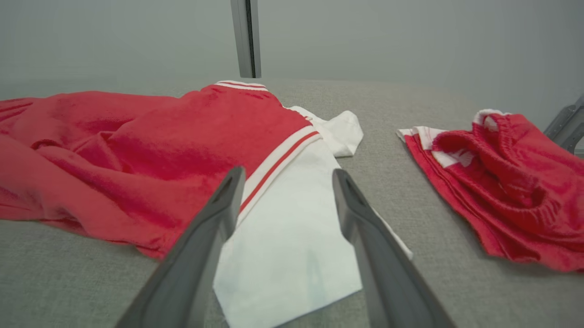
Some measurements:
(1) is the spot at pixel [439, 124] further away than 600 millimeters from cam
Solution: No.
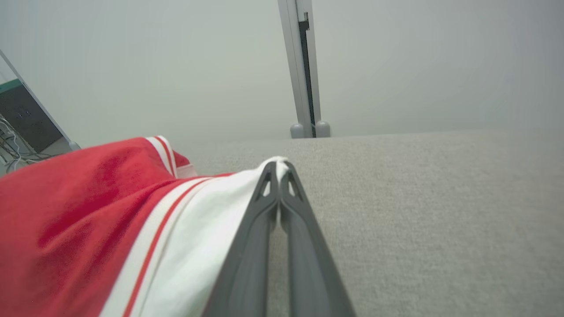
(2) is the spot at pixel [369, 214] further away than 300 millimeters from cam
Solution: No.
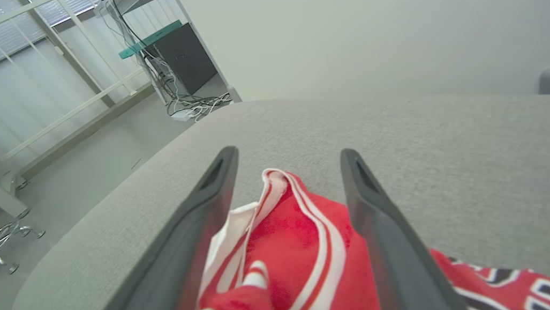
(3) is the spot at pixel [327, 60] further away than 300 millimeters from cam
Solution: Yes.
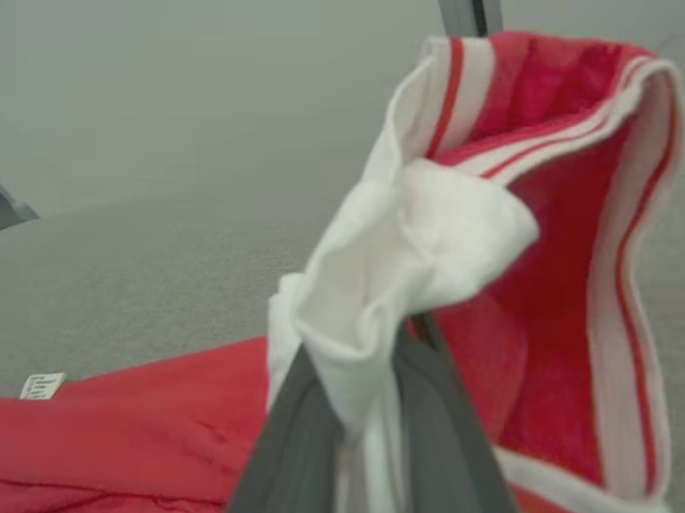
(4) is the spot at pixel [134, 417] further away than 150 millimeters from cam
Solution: Yes.
